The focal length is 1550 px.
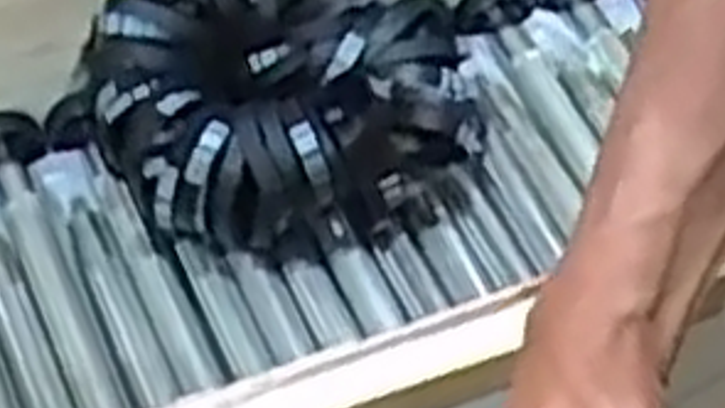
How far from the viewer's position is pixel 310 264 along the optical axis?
1181 millimetres

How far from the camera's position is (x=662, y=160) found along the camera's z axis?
456mm

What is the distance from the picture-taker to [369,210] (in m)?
1.154

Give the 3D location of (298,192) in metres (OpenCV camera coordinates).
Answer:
(-0.048, -0.008, 1.177)

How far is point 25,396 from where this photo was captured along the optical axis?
1158 mm

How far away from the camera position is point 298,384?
588 millimetres

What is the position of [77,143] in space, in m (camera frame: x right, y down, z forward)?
(-0.228, -0.048, 1.248)

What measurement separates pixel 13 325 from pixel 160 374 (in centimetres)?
11.4

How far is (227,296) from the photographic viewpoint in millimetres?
1162

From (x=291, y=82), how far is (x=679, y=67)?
0.747 meters

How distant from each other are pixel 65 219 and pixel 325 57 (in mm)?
236

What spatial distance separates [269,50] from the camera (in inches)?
47.62

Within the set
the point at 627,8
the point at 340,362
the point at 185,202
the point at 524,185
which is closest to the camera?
the point at 340,362

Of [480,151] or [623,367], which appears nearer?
[623,367]

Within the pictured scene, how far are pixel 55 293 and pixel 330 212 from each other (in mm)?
214

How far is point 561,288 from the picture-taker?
0.467 metres

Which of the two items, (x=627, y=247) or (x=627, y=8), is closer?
(x=627, y=247)

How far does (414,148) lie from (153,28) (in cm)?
21.8

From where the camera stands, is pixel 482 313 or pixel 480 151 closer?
pixel 482 313

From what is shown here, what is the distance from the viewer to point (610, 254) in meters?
0.455

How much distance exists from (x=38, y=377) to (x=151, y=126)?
8.08 inches

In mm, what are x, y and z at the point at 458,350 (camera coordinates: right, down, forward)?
(37, 57, 602)

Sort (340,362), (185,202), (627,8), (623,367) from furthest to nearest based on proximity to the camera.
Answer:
(627,8)
(185,202)
(340,362)
(623,367)
